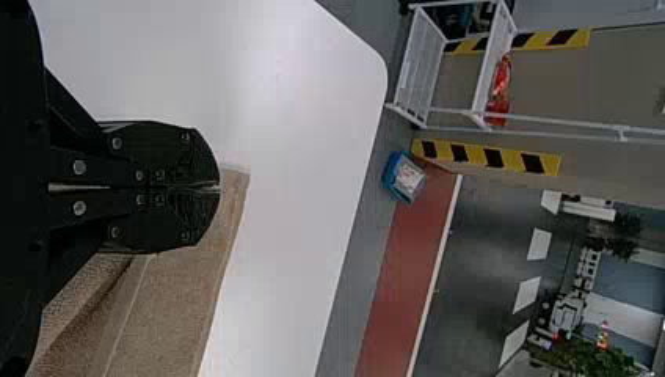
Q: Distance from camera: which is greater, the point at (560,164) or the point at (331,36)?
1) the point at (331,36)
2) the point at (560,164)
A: 2
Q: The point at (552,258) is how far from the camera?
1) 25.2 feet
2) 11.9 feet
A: 1
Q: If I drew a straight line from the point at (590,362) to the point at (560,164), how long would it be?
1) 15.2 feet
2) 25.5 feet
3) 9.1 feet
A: 2
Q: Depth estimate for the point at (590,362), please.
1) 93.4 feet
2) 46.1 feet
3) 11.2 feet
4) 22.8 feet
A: 4
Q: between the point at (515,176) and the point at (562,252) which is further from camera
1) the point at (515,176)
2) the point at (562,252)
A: 2
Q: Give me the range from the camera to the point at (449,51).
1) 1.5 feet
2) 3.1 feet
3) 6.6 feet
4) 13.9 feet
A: 3
